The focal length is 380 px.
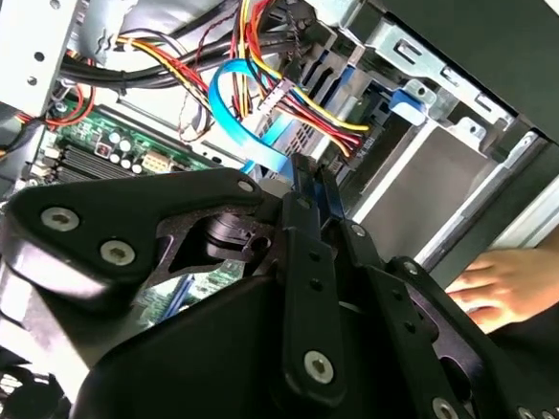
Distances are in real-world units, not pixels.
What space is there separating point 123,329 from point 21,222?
26mm

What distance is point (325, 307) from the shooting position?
78 millimetres

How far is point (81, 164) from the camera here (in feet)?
0.990

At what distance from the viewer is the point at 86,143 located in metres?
0.300

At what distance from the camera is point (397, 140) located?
0.184m

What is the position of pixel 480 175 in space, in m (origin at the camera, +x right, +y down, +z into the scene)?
(0.106, -0.018, 0.197)

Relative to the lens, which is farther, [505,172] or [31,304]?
[505,172]

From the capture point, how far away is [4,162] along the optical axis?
1.009 ft

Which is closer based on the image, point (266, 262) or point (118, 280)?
point (118, 280)

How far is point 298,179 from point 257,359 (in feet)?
0.273

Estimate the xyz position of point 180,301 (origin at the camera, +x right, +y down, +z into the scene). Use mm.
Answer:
(-103, 96, 395)

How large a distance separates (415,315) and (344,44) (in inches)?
7.26

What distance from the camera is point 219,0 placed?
0.273m

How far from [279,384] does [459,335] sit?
0.062 meters

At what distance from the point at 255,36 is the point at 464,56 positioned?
86 millimetres

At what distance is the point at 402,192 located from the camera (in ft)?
0.910

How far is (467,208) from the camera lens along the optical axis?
0.193 meters

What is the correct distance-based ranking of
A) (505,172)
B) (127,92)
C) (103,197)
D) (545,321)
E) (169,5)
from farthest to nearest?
(545,321) → (127,92) → (169,5) → (505,172) → (103,197)

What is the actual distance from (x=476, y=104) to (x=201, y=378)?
0.526ft

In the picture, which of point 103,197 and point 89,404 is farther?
point 103,197

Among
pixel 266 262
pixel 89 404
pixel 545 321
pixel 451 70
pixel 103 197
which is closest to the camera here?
pixel 89 404

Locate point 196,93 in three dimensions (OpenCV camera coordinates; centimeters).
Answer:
(-5.0, -7.1, 22.9)

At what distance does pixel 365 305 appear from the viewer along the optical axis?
9.5 centimetres
